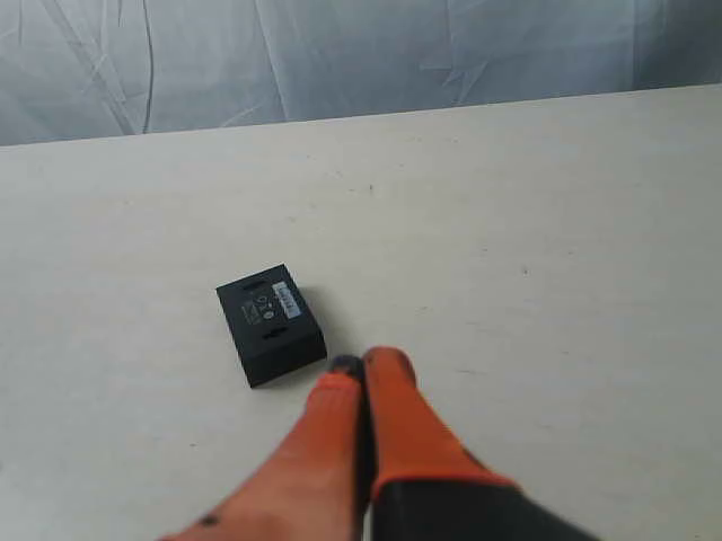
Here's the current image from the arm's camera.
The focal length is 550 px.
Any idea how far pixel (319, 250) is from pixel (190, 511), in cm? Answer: around 22.8 cm
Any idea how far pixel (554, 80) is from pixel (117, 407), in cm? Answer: around 65.5 cm
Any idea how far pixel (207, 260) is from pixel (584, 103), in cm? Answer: around 45.0 cm
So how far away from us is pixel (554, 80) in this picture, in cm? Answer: around 74.8 cm
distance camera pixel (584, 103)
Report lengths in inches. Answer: around 24.9 in
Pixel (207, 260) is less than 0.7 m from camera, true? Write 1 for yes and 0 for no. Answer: 1
